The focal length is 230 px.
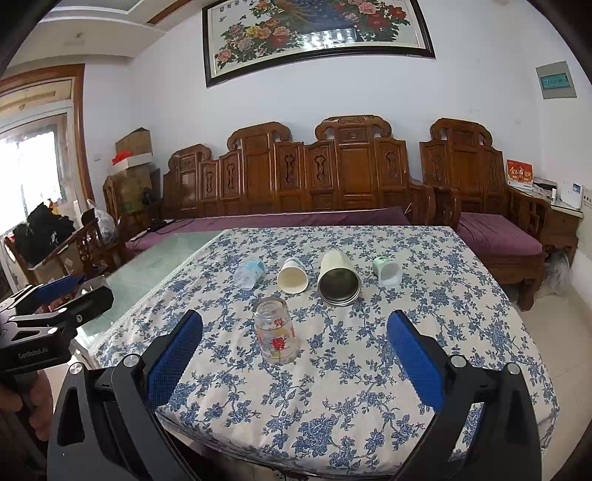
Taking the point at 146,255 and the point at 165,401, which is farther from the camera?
the point at 146,255

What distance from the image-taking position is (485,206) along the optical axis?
3.752 feet

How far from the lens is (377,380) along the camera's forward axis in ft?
0.95

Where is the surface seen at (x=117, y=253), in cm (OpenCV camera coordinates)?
(-155.1, 3.3, 156.0)

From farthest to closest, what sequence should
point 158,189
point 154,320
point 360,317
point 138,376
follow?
point 158,189
point 154,320
point 360,317
point 138,376

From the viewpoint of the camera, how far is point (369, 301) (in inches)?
18.45

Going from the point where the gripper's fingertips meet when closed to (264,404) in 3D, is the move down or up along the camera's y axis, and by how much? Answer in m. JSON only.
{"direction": "down", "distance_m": 0.192}

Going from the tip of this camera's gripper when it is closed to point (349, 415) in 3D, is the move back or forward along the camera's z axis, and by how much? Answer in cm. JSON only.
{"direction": "forward", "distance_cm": 11.6}

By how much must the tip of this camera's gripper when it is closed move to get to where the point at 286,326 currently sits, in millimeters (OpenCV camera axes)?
(-13, 80, 201)

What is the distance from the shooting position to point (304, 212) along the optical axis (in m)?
1.57

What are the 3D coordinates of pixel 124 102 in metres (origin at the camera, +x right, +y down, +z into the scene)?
(-1.964, -1.703, 1.653)

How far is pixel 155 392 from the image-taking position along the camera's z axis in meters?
0.06

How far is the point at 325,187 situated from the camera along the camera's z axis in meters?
1.50

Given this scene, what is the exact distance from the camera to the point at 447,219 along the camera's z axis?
85.4 cm

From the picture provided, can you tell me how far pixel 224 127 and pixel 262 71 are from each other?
562 millimetres

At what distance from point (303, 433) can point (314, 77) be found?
5.993 feet

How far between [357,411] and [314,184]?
4.711 feet

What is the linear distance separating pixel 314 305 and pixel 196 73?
2170 millimetres

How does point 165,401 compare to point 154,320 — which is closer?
point 165,401

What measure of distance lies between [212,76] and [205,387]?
82.38 inches

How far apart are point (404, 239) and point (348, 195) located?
80.4 centimetres

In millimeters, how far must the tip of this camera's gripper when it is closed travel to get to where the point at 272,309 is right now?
213

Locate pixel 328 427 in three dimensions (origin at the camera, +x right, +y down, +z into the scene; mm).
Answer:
(45, 237, 233)

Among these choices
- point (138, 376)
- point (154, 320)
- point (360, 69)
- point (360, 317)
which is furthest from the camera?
point (360, 69)

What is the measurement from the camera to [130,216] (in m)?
1.62

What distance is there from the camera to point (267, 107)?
147.2cm

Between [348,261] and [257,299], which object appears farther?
[257,299]
